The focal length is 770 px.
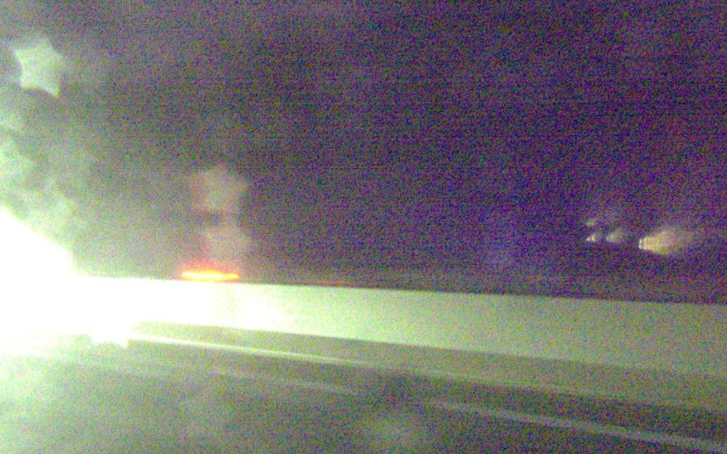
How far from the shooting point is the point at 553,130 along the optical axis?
4912 cm

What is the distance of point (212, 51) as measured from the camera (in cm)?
160

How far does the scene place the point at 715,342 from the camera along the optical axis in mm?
7058

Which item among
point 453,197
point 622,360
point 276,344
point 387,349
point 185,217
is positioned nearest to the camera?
point 622,360

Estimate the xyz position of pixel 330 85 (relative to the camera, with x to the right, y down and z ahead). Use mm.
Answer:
(-2400, -9402, 52668)

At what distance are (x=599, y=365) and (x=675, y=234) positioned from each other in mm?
28135

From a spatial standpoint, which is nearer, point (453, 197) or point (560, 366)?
point (560, 366)

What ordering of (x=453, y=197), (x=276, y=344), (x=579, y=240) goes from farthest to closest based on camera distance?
(x=453, y=197)
(x=579, y=240)
(x=276, y=344)

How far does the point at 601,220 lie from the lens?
35461 millimetres

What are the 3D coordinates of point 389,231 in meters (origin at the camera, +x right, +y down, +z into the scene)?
(1.41, 0.28, 45.15)

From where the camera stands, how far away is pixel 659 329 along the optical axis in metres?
7.34

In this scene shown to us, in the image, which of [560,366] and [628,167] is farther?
[628,167]

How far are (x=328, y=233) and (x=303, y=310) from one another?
1358 inches

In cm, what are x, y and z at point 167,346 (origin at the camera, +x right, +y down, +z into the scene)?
(-281, 166, 1070)

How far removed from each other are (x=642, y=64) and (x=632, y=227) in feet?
36.2

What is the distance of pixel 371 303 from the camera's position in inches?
360

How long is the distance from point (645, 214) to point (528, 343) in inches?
1206

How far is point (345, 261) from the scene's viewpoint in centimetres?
4286

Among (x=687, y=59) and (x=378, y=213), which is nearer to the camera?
(x=687, y=59)

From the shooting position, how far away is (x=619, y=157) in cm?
3961

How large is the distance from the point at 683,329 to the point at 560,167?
113 ft

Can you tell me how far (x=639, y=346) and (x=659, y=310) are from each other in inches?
14.2

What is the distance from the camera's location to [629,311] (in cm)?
746
